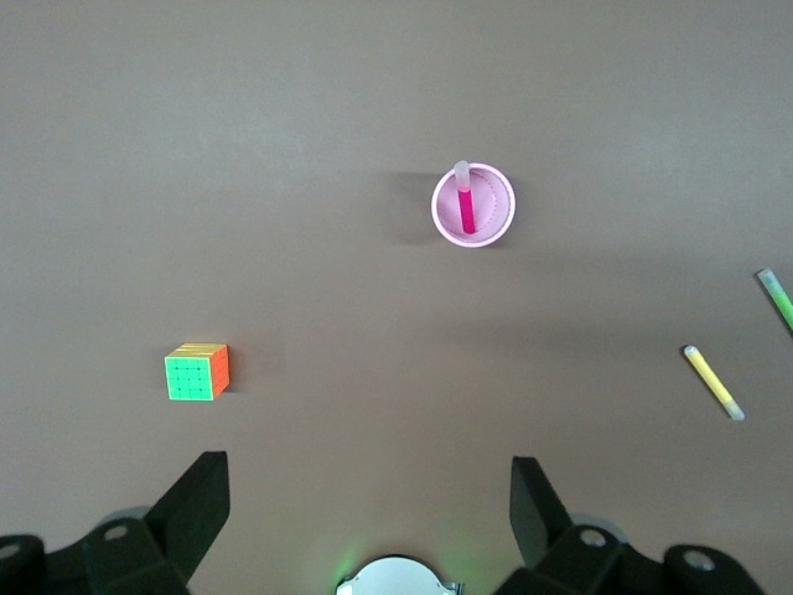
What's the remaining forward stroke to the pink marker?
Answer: Around 35.2 centimetres
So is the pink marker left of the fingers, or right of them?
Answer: Right
